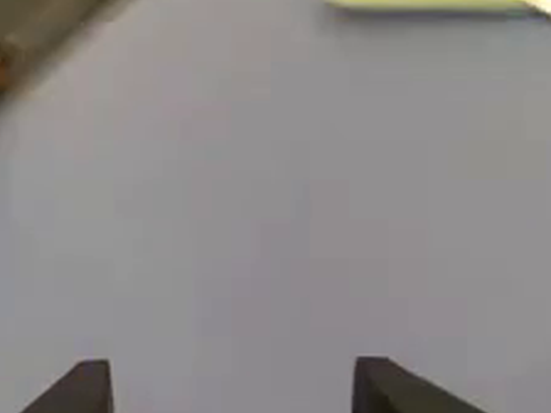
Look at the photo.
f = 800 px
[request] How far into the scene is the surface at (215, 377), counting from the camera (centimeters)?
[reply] It's roughly 26.4 cm from the lens.
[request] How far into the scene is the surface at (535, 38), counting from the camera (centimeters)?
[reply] It's roughly 39.6 cm from the lens.
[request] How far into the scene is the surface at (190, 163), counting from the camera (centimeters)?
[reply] It's roughly 32.4 cm from the lens.
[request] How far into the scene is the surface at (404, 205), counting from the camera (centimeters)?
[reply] It's roughly 32.2 cm from the lens.
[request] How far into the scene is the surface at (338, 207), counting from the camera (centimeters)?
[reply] It's roughly 31.8 cm from the lens.
